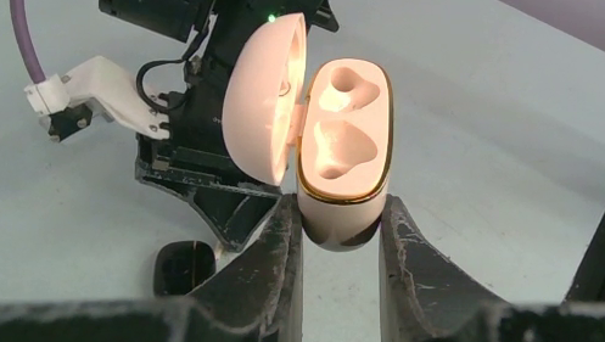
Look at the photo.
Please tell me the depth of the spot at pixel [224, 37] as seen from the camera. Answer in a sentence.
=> The z-distance from the camera to the spot at pixel [224, 37] is 12.3 inches.
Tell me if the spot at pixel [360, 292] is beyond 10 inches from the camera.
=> Yes
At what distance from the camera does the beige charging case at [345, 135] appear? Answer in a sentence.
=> The range from the camera to the beige charging case at [345, 135] is 5.1 inches.
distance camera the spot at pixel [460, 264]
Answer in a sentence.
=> The estimated depth of the spot at pixel [460, 264] from the camera is 17.6 inches.
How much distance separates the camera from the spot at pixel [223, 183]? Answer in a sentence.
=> In this image, the depth of the spot at pixel [223, 183] is roughly 14.2 inches.
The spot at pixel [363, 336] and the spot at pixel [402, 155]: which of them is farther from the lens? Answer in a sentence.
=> Of the spot at pixel [363, 336] and the spot at pixel [402, 155], the one sitting further away is the spot at pixel [402, 155].
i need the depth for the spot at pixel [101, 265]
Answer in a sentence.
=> The spot at pixel [101, 265] appears at a camera distance of 16.7 inches.
